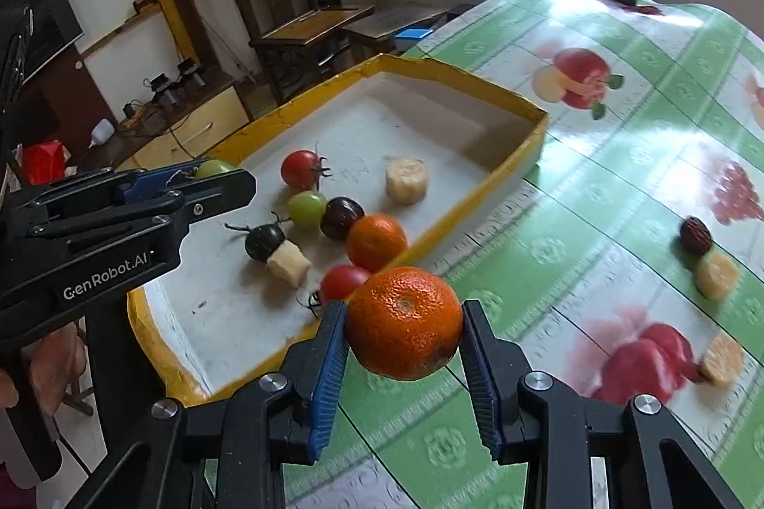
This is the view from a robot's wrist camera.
**which is nearer, the fruit-print tablecloth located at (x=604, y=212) or the dark grape
Tell me briefly.**
Should be the dark grape.

**Could you tell me whether the orange tangerine would fit into a gap 0.06 meters wide?**
yes

**So how far away from us is the tray in this picture? Measure in m. No need to be exact. Tell me briefly.**
Close to 0.21 meters.

